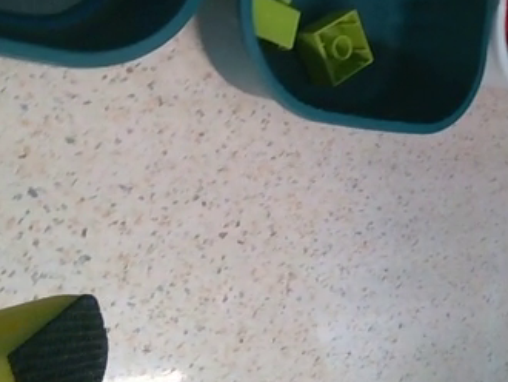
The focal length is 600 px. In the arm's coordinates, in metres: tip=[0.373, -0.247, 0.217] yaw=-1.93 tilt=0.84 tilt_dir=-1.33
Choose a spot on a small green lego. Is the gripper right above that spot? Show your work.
Small green lego: at (334, 46)
Where the gripper would land: (7, 178)
Error right in the image ≈ 0.155 m
Error up in the image ≈ 0.058 m
Image right, in the arm's axes = (cos(yaw), sin(yaw)) = (cos(-1.93), sin(-1.93)) = (-0.352, -0.936)
Image up, in the arm's axes = (-sin(yaw), cos(yaw)) = (0.936, -0.352)
Move = error right · image right + error up · image up = 0.155 · (-0.352, -0.936) + 0.058 · (0.936, -0.352) = (0.000, -0.165) m
New position = tip + move = (0.373, -0.247) + (0.000, -0.165) = (0.373, -0.412) m
Distance to move = √(0.000² + (-0.165)²) = 0.165 m
Lined up (within 0.02 m)? 0.165 ≥ 0.02, so no
